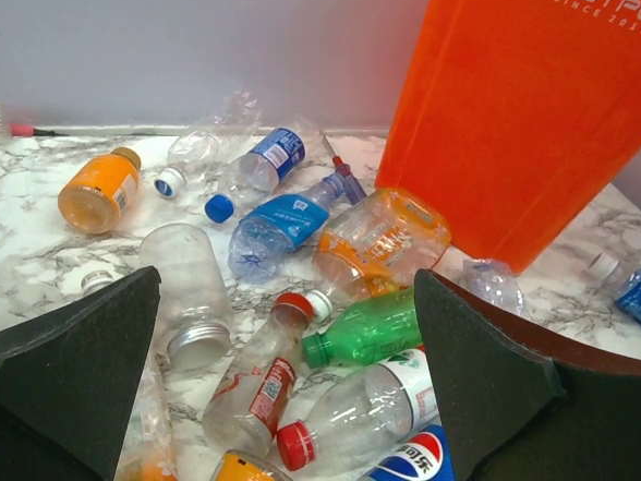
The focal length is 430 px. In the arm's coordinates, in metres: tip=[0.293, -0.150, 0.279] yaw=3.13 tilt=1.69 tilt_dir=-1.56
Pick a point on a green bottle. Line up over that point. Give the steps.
Green bottle: pixel (378, 327)
Going straight down, the gripper lands at: (242, 469)
Gap right in the image ≈ 0.113 m
Gap up in the image ≈ 0.131 m
Image right, in the arm's axes = (cos(yaw), sin(yaw)) = (cos(3.13), sin(3.13)) = (-1.000, 0.012)
Image up, in the arm's axes = (-sin(yaw), cos(yaw)) = (-0.012, -1.000)
Move = gap right × image right + gap up × image up = 0.113 × (-1.000, 0.012) + 0.131 × (-0.012, -1.000) = (-0.115, -0.130) m
New position = tip + move = (0.293, -0.150) + (-0.115, -0.130) = (0.178, -0.280) m
Distance to move = √((-0.115)² + (-0.130)²) = 0.174 m
Lined up before the move (within 0.02 m)? 0.174 ≥ 0.02, so no
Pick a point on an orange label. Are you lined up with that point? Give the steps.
Orange label: pixel (269, 404)
Going straight down, the gripper lands at: (242, 469)
Gap right in the image ≈ 0.015 m
Gap up in the image ≈ 0.046 m
Image right, in the arm's axes = (cos(yaw), sin(yaw)) = (cos(3.13), sin(3.13)) = (-1.000, 0.012)
Image up, in the arm's axes = (-sin(yaw), cos(yaw)) = (-0.012, -1.000)
Move = gap right × image right + gap up × image up = 0.015 × (-1.000, 0.012) + 0.046 × (-0.012, -1.000) = (-0.016, -0.046) m
New position = tip + move = (0.293, -0.150) + (-0.016, -0.046) = (0.277, -0.196) m
Distance to move = √((-0.016)² + (-0.046)²) = 0.049 m
Lined up (within 0.02 m)? 0.049 ≥ 0.02, so no
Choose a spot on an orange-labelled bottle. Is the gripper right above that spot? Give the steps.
Orange-labelled bottle: pixel (95, 200)
Going straight down, the gripper lands at: (242, 469)
Gap right in the image ≈ -0.180 m
Gap up in the image ≈ 0.244 m
Image right, in the arm's axes = (cos(yaw), sin(yaw)) = (cos(3.13), sin(3.13)) = (-1.000, 0.012)
Image up, in the arm's axes = (-sin(yaw), cos(yaw)) = (-0.012, -1.000)
Move = gap right × image right + gap up × image up = -0.180 × (-1.000, 0.012) + 0.244 × (-0.012, -1.000) = (0.177, -0.246) m
New position = tip + move = (0.293, -0.150) + (0.177, -0.246) = (0.470, -0.396) m
Distance to move = √(0.177² + (-0.246)²) = 0.303 m
Lined up (within 0.02 m)? 0.303 ≥ 0.02, so no
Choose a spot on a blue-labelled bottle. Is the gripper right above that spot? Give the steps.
Blue-labelled bottle: pixel (252, 176)
Going straight down, the gripper lands at: (242, 469)
Gap right in the image ≈ -0.024 m (measured parallel to the ground, though from here the point appears right of the landing spot)
Gap up in the image ≈ 0.339 m
Image right, in the arm's axes = (cos(yaw), sin(yaw)) = (cos(3.13), sin(3.13)) = (-1.000, 0.012)
Image up, in the arm's axes = (-sin(yaw), cos(yaw)) = (-0.012, -1.000)
Move = gap right × image right + gap up × image up = -0.024 × (-1.000, 0.012) + 0.339 × (-0.012, -1.000) = (0.020, -0.339) m
New position = tip + move = (0.293, -0.150) + (0.020, -0.339) = (0.313, -0.489) m
Distance to move = √(0.020² + (-0.339)²) = 0.340 m
Lined up (within 0.02 m)? 0.340 ≥ 0.02, so no
